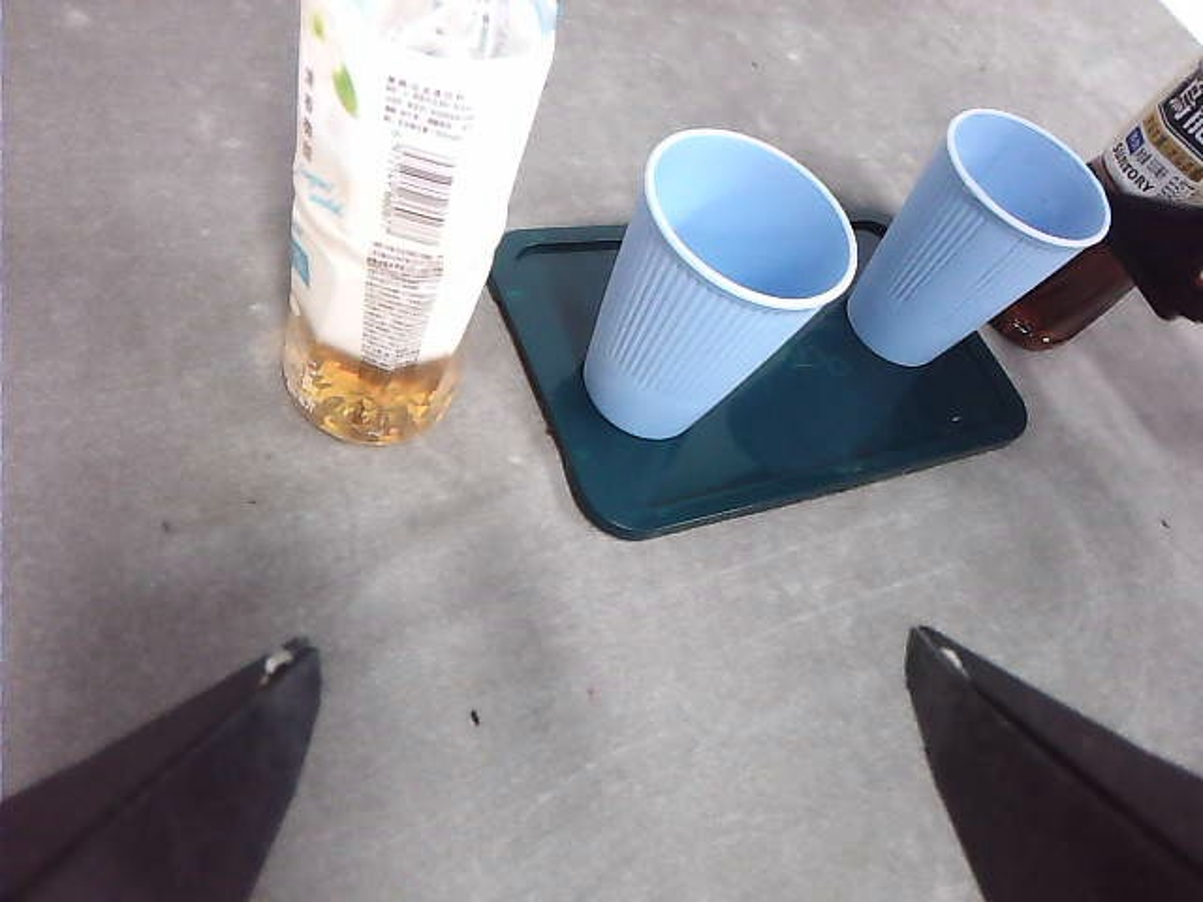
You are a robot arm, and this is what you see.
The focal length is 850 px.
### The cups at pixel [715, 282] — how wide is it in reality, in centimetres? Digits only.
7.5

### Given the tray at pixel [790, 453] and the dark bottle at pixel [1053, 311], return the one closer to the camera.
tray

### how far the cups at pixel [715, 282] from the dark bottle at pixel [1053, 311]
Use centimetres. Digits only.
30.1

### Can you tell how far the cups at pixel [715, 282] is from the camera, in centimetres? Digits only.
28.2

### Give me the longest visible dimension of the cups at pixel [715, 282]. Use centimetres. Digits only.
12.1

